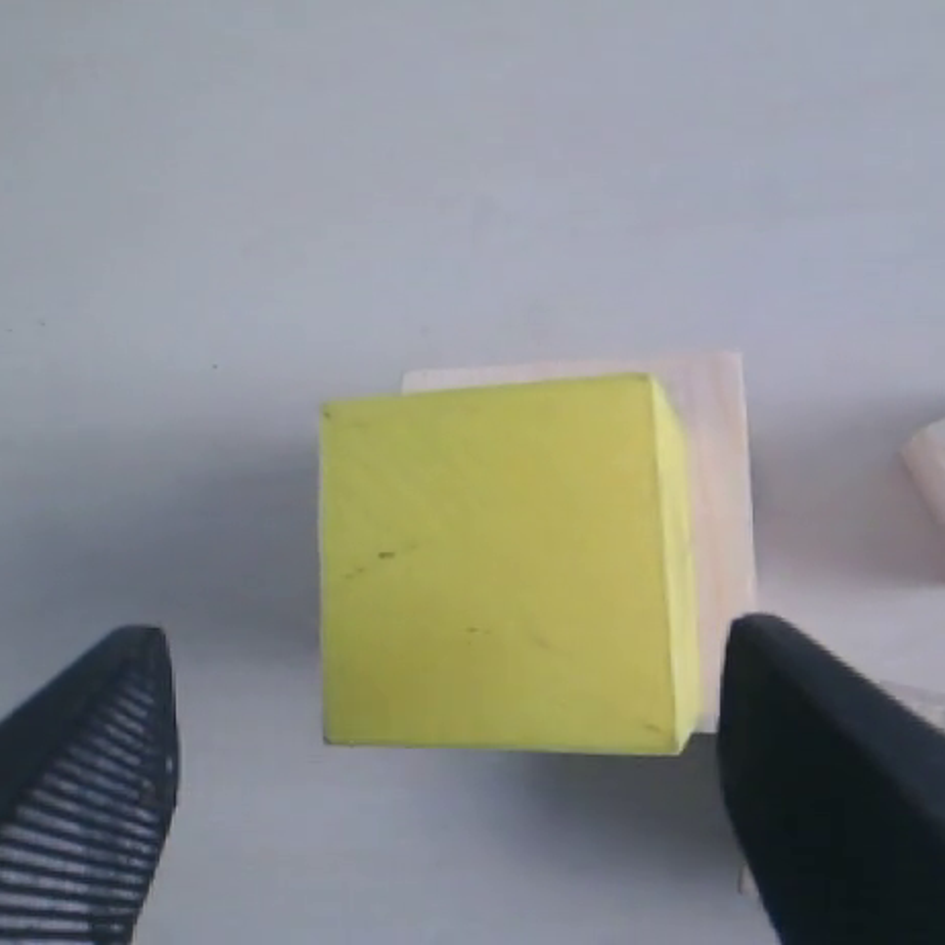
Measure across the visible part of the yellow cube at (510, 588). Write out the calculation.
Real size ≈ 5.8 cm
Edge pixels: (510, 387), (510, 747)
Size in pixels = 747 - 387 = 360 px
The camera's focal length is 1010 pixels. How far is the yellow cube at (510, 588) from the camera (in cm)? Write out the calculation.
Distance from the camera = focal length * real size / size in pixels = 1010 * 5.8 / 360 = 16.3 cm
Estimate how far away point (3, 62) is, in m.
0.399
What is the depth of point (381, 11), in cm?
34.7
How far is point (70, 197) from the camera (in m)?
0.380
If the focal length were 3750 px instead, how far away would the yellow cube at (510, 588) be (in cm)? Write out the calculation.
Distance from the camera = focal length * real size / size in pixels = 3750 * 5.8 / 360 = 60.4 cm
